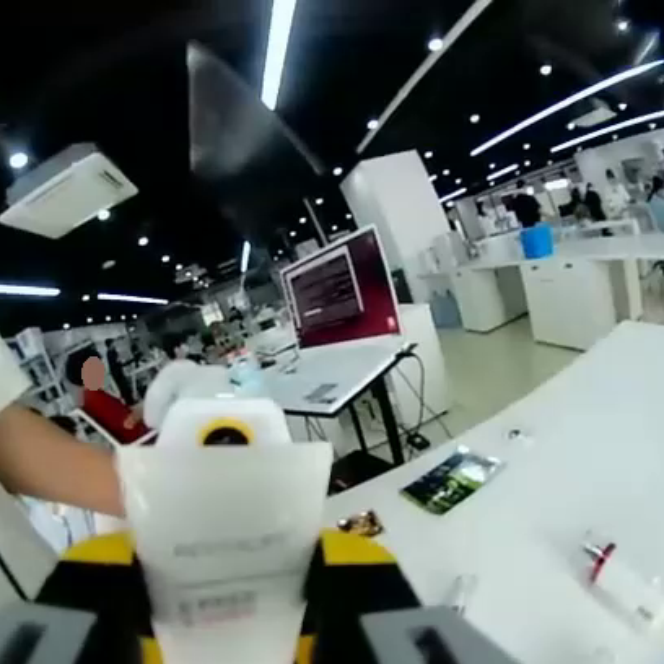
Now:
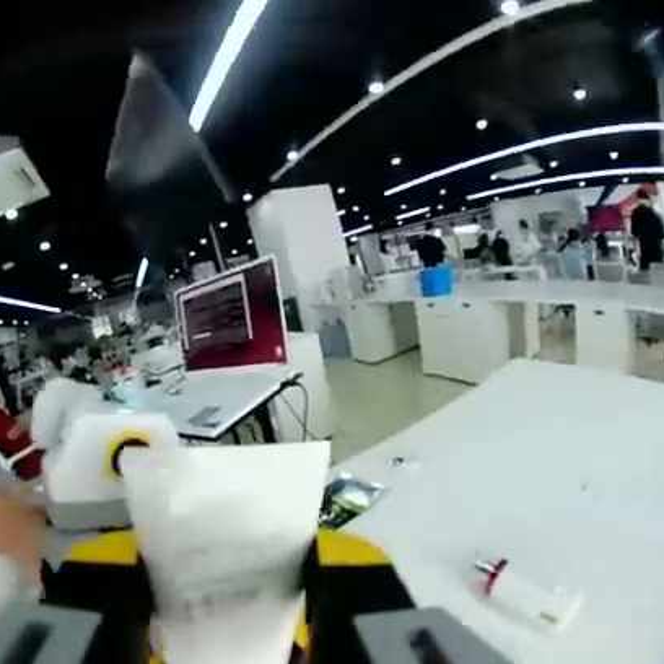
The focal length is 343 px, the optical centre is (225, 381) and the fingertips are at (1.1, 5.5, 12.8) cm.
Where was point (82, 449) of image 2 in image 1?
[175, 436]
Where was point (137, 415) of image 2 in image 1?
[237, 399]
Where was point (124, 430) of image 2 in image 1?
[218, 416]
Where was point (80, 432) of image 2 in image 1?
[174, 419]
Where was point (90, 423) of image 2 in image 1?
[185, 410]
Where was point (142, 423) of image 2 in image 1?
[240, 407]
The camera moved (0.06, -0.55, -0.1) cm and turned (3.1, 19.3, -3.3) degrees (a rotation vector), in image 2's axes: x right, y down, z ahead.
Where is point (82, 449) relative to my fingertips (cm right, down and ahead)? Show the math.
Match in image 1: (175, 436)
Lens distortion: too large to triangulate
Depth by eye ≈ 14.6 cm
Right of the camera ≈ -6.6 cm
Down from the camera ≈ 3.2 cm
Offset = (right, down, depth) - fingertips = (-6.6, 3.2, 14.6) - (1.1, 5.5, 12.8) = (-7.7, -2.3, 1.8) cm
Between the fingers? no
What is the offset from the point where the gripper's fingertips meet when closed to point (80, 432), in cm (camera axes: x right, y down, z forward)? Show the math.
Match in image 1: (174, 419)
Lens distortion: too large to triangulate
Depth by eye ≈ 14.7 cm
Right of the camera ≈ -6.7 cm
Down from the camera ≈ 2.4 cm
Offset = (right, down, depth) - fingertips = (-6.7, 2.4, 14.7) - (1.1, 5.5, 12.8) = (-7.8, -3.1, 1.9) cm
Between the fingers? no
